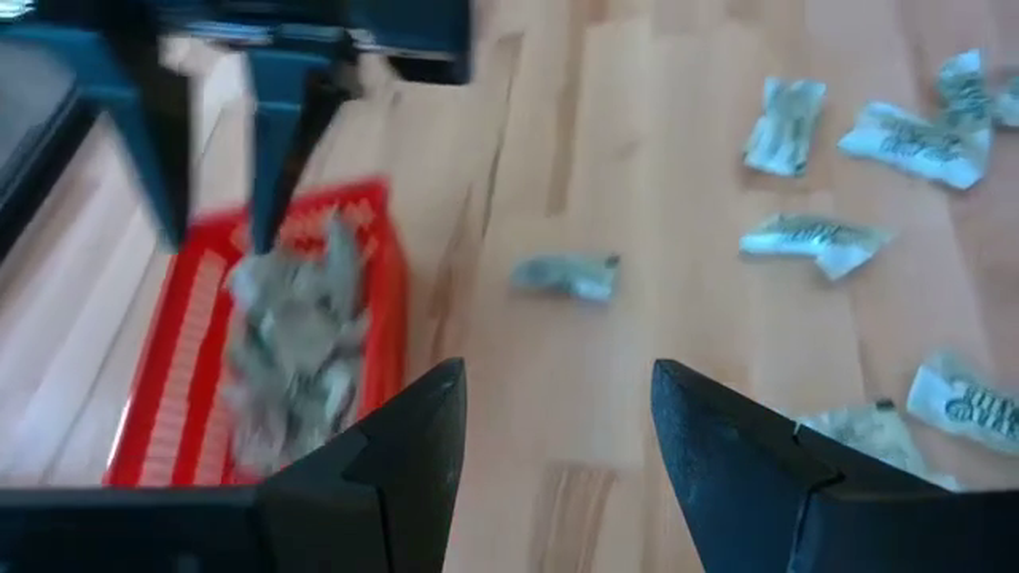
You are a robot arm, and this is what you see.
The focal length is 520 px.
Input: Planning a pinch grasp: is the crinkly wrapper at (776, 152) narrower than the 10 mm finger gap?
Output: nope
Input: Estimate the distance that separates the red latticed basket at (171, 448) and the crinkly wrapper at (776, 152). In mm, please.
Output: about 317 mm
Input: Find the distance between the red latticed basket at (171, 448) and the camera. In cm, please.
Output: about 22.5 cm
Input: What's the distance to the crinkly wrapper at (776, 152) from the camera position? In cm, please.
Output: about 25.8 cm
